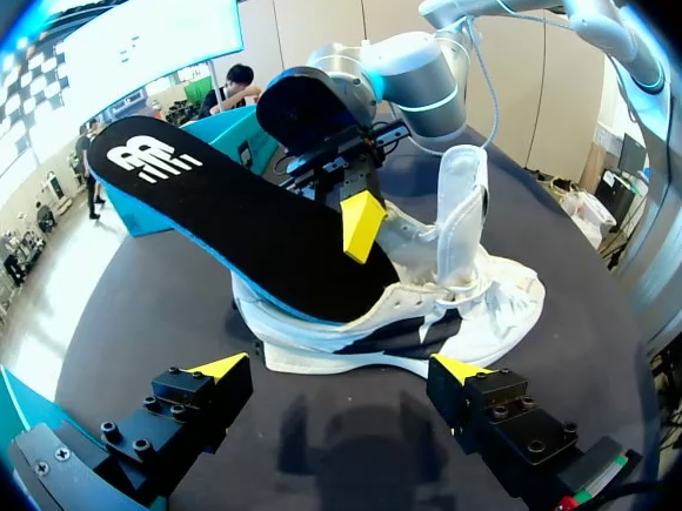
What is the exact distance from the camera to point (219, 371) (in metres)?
0.077

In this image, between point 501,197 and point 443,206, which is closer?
point 443,206

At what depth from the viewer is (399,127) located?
17.0 cm

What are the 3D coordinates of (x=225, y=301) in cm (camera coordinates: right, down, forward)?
(-14.1, 5.5, 27.7)

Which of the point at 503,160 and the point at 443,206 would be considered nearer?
the point at 443,206

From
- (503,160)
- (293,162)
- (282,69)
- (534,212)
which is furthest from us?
(282,69)

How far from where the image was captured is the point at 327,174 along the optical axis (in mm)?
203

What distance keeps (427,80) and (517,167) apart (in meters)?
0.424

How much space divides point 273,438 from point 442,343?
0.163 m

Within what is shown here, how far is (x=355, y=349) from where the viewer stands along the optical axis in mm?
174

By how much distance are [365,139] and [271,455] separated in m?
0.273

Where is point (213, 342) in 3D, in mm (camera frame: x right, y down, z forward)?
(-141, 95, 237)

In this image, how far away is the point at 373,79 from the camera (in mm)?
248

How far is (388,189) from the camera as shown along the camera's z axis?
419 mm

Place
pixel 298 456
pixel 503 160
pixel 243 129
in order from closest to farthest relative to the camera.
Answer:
pixel 298 456 < pixel 243 129 < pixel 503 160

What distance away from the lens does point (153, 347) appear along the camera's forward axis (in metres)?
0.231

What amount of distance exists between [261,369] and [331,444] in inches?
3.86

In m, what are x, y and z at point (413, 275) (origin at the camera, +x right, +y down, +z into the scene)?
(0.058, 0.016, 0.192)

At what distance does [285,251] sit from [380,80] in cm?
26.7

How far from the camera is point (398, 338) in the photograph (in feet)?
0.545

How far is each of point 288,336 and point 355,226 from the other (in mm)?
92

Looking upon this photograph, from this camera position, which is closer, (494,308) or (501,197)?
(494,308)

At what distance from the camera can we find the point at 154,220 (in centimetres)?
38.8
